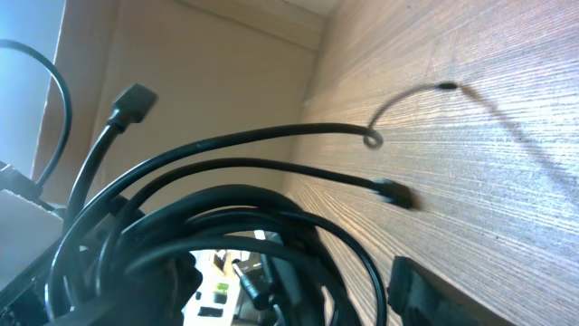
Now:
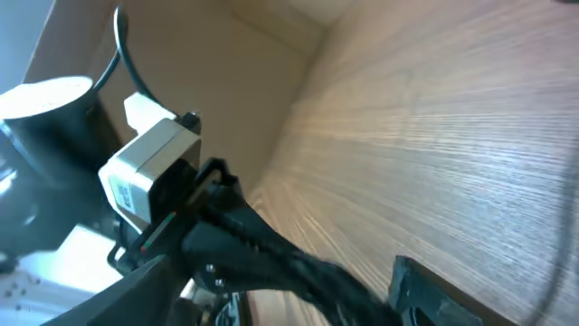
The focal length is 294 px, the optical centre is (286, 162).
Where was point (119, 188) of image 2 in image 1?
moved
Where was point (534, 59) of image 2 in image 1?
out of view
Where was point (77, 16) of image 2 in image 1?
[78, 56]
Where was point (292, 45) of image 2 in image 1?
[295, 42]
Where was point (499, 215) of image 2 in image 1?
out of view
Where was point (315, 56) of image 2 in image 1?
[320, 48]
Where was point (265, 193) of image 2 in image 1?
[293, 199]
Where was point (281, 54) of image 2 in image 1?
[285, 53]
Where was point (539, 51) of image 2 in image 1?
out of view
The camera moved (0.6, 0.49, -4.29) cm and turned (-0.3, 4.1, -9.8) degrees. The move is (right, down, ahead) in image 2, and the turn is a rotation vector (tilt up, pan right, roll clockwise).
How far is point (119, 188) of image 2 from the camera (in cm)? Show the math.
Same point in image 1: it moved, so can't triangulate
Depth ≈ 13.9 cm
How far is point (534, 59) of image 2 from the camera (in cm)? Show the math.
Same point in image 1: out of view, so can't triangulate
Depth ≈ 22.3 cm
